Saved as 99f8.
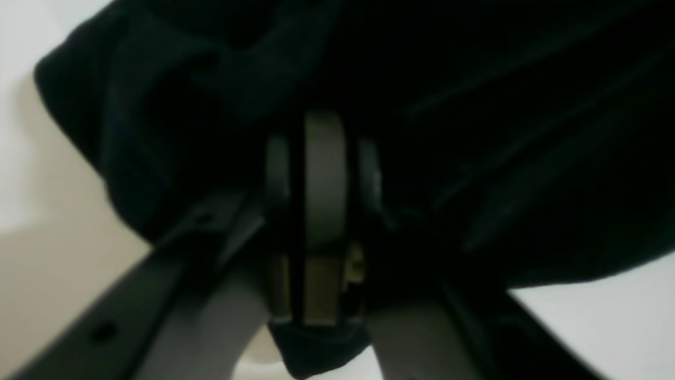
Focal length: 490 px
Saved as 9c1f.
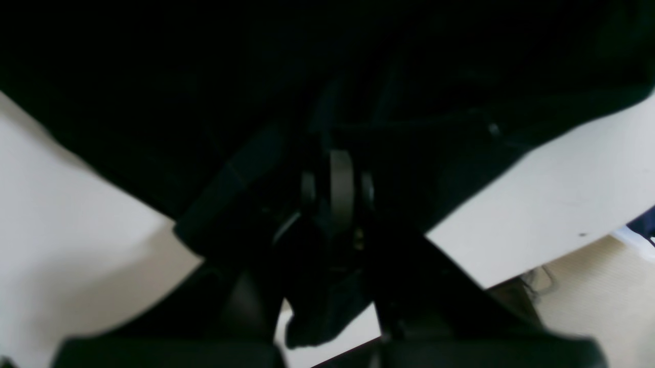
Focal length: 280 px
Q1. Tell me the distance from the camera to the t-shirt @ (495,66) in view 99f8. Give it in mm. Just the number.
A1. 104

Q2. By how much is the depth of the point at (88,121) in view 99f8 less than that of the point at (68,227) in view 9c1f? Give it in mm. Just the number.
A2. 78

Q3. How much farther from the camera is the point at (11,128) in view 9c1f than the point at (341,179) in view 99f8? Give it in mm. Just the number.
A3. 76

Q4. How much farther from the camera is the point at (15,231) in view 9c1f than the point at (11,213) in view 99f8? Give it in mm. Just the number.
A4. 58

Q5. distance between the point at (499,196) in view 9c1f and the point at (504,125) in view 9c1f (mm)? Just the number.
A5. 46

